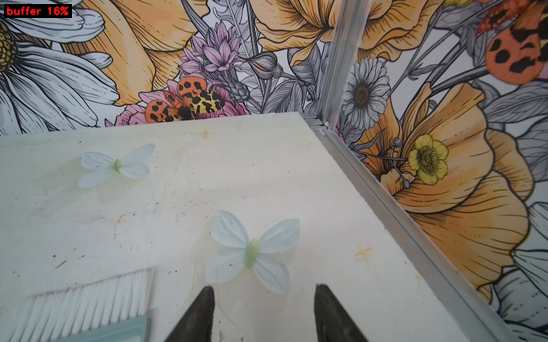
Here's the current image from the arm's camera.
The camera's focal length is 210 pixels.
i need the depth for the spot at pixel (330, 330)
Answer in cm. The image puts the spot at pixel (330, 330) at a depth of 7.1 centimeters.
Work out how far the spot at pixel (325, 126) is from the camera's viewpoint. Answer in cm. From the lens, the spot at pixel (325, 126) is about 46.9 centimeters away.
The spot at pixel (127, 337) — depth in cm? The spot at pixel (127, 337) sits 15.9 centimeters from the camera.
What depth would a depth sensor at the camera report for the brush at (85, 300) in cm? From the viewpoint of this photo, the brush at (85, 300) is 17.5 centimeters away.
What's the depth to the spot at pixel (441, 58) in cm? The estimated depth of the spot at pixel (441, 58) from the camera is 27.6 centimeters.
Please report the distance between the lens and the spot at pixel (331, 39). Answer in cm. The z-distance from the camera to the spot at pixel (331, 39) is 42.6 centimeters.
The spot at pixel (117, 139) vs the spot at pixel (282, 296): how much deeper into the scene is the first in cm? The additional distance from the camera to the spot at pixel (117, 139), beyond the spot at pixel (282, 296), is 15.4 centimeters.
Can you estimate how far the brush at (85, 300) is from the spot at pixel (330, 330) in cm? In the real scene, the spot at pixel (330, 330) and the brush at (85, 300) are separated by 22.1 centimeters, point to point.
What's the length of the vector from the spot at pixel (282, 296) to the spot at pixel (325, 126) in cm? The actual distance between the spot at pixel (282, 296) and the spot at pixel (325, 126) is close to 35.6 centimeters.
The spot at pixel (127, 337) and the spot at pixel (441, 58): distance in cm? The distance from the spot at pixel (127, 337) to the spot at pixel (441, 58) is 43.3 centimeters.
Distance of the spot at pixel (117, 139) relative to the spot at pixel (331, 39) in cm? Measured in 3D, the distance from the spot at pixel (331, 39) to the spot at pixel (117, 139) is 43.2 centimeters.
